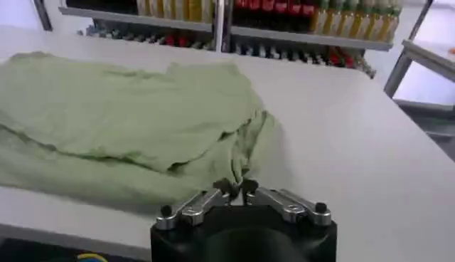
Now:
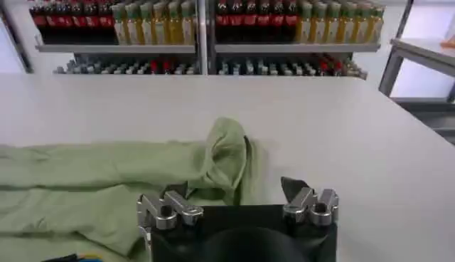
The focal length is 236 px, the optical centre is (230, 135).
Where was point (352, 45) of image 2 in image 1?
[365, 42]
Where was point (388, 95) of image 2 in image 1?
[392, 97]
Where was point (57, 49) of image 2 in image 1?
[79, 13]
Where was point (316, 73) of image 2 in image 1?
[325, 64]
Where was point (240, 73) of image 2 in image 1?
[252, 55]
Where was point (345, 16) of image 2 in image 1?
[362, 12]
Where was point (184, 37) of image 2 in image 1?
[202, 15]
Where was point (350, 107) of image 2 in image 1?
[346, 94]
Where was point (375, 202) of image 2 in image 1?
[347, 165]
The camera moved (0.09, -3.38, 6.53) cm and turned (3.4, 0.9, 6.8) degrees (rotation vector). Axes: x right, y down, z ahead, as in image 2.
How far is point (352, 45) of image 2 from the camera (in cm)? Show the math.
Match in image 1: (365, 42)
Lens distortion: small
With the camera's turn undone = (365, 42) rotated by (-3.4, -0.9, -6.8) degrees = (346, 44)
Parallax in x = 346 - 352 = -6 px, too small to triangulate
Estimated depth ~ 124.1 cm
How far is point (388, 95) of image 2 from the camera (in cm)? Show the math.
Match in image 1: (392, 97)
Lens distortion: small
With the camera's turn undone = (392, 97) rotated by (-3.4, -0.9, -6.8) degrees = (380, 93)
Parallax in x = 380 - 388 = -8 px, too small to triangulate
Estimated depth ~ 120.4 cm
